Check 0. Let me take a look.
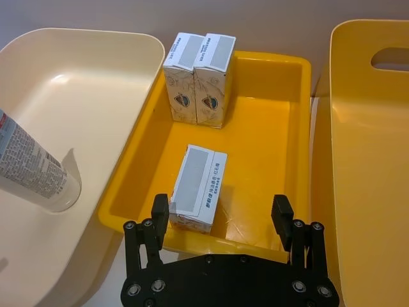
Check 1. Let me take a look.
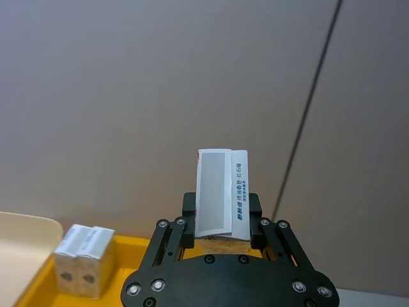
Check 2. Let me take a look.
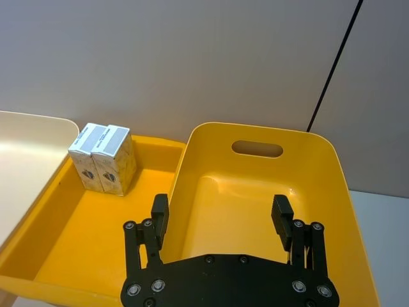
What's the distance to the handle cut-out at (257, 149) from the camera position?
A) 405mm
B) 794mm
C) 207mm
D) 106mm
A)
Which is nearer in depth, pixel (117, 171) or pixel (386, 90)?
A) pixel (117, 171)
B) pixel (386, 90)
B)
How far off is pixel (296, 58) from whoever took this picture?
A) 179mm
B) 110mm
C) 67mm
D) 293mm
D)
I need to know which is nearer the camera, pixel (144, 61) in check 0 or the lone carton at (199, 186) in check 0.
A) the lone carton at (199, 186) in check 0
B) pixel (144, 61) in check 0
A)
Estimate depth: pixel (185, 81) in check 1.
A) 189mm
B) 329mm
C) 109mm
B)
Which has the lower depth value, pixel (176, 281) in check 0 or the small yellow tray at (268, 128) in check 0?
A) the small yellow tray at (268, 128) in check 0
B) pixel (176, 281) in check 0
B)
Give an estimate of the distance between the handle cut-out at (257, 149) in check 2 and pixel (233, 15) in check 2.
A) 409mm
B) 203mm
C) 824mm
B)
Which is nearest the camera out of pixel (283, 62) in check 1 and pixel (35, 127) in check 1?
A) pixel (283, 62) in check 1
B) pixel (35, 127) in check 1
A)
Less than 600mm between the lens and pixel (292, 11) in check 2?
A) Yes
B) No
A)
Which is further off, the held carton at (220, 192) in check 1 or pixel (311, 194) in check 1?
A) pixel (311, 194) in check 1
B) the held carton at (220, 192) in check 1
A)
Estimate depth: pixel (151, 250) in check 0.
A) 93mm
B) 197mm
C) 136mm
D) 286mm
C)
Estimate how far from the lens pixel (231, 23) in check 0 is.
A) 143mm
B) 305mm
B)
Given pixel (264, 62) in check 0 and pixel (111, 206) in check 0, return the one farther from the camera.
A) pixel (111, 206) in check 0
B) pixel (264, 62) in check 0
B)
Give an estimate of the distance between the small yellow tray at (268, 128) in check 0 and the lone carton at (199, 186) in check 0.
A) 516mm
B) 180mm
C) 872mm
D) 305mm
B)
